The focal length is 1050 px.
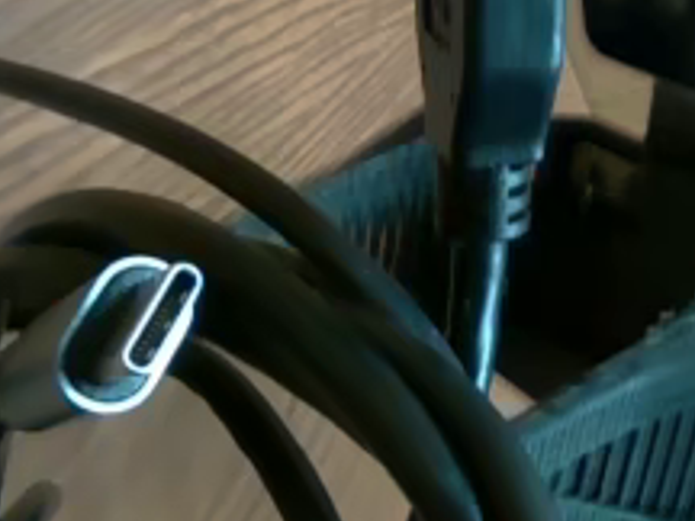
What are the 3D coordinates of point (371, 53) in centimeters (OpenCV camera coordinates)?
(1.7, -11.6, 60.6)

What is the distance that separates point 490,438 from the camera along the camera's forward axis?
8.7cm

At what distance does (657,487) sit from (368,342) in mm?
94

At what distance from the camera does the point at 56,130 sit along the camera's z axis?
420mm

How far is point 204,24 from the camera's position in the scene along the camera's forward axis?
49.7 cm

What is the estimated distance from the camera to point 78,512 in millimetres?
392

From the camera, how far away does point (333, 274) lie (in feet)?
0.33

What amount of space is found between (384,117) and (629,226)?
1.275 feet

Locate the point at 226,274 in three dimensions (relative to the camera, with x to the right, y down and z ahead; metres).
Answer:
(-0.010, 0.001, 0.100)

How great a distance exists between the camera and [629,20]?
207 millimetres

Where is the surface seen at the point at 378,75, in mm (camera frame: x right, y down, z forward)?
(20, -103, 604)

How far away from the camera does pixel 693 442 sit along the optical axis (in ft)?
0.55

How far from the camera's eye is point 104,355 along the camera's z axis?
0.10 metres

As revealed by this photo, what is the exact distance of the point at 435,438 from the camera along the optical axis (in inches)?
3.47
